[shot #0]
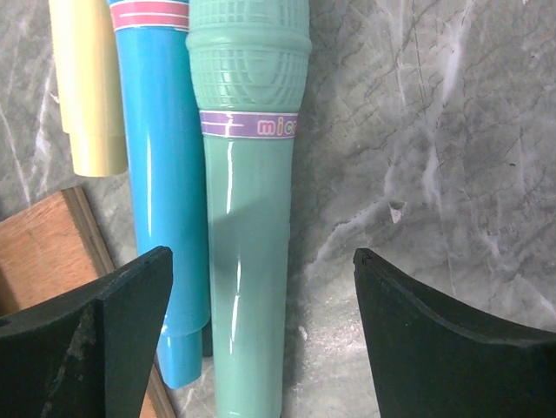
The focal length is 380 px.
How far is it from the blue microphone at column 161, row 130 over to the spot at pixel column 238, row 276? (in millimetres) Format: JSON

{"value_mm": 65}

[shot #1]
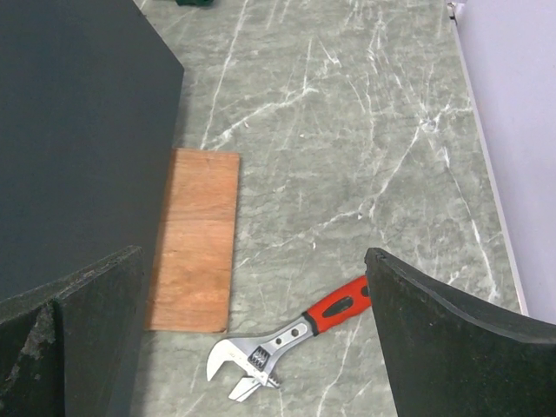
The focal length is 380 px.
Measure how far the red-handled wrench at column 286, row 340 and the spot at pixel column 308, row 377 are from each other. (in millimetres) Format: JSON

{"value_mm": 49}

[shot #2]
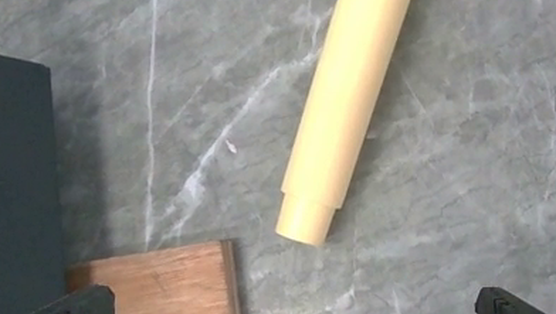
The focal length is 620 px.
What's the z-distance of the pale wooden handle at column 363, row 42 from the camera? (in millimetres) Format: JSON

{"value_mm": 297}

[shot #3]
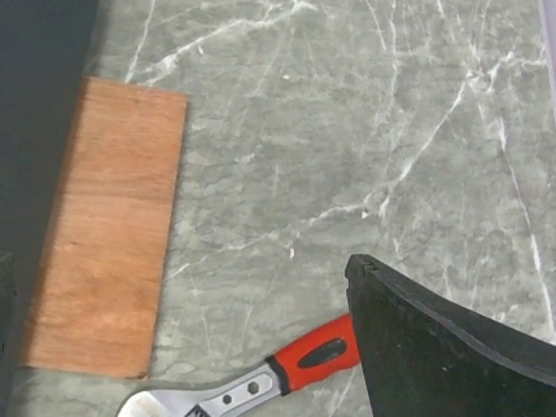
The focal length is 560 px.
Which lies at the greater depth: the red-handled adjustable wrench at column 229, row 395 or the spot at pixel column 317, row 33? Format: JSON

{"value": "spot at pixel column 317, row 33"}

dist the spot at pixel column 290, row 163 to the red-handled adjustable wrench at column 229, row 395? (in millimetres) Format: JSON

{"value_mm": 189}

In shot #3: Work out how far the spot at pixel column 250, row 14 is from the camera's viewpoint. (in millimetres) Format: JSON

{"value_mm": 495}

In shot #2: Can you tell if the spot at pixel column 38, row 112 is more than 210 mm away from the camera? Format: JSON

{"value": true}

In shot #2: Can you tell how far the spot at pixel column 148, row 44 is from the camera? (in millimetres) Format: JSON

{"value_mm": 368}

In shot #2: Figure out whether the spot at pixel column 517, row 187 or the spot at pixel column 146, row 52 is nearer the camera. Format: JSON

{"value": "spot at pixel column 517, row 187"}

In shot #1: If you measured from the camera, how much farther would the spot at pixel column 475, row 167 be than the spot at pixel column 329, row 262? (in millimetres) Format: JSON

{"value_mm": 72}

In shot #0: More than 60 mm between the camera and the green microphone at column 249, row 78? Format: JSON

{"value": true}

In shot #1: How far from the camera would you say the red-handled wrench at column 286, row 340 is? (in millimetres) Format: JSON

{"value_mm": 422}

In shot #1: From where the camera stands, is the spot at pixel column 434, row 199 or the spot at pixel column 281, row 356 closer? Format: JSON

{"value": "spot at pixel column 281, row 356"}

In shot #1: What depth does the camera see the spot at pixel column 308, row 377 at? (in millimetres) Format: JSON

{"value_mm": 423}

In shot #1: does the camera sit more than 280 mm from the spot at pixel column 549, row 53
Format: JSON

{"value": true}

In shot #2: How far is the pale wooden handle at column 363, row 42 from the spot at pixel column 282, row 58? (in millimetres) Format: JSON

{"value_mm": 57}

